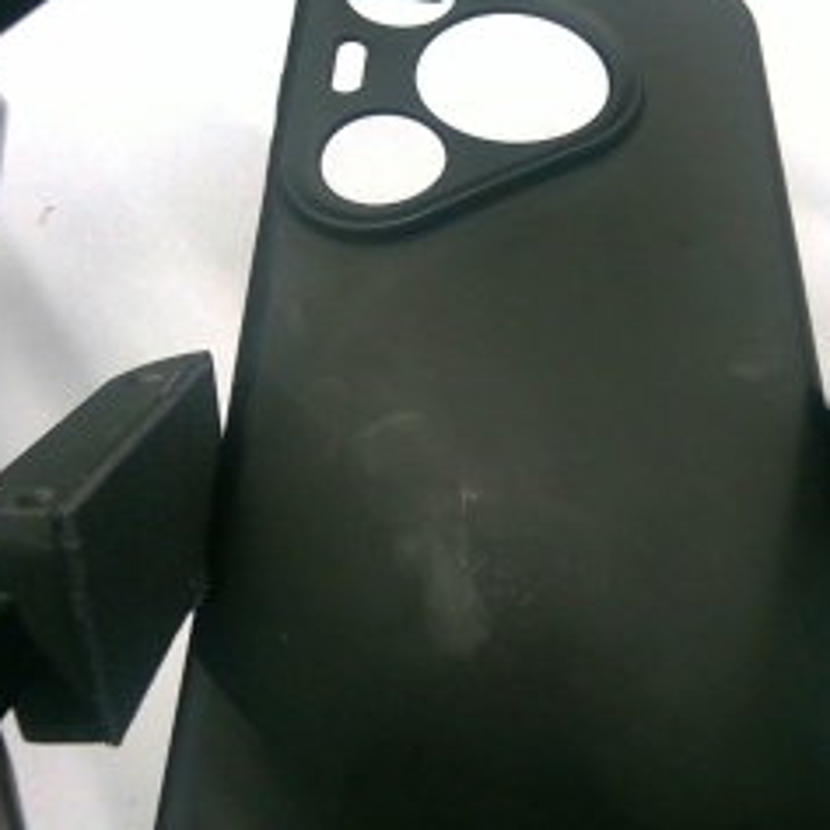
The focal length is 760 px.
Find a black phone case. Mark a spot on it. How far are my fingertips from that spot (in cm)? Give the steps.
Where the fingertips would meet: pixel (528, 453), depth: about 11.2 cm
Black phone case: pixel (534, 635), depth: about 8.1 cm
Forward = object depth - fingertip depth = 8.1 - 11.2 = -3.1 cm
Right of the fingertips: about -0.2 cm
Down from the fingertips: about 1.8 cm
Total distance = sqrt(forward^2 + right^2 + down^2) = sqrt((-3.1)^2 + (-0.2)^2 + 1.8^2) = 3.6 cm
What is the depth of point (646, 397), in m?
0.09
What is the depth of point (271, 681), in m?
0.08
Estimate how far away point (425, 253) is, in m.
0.10
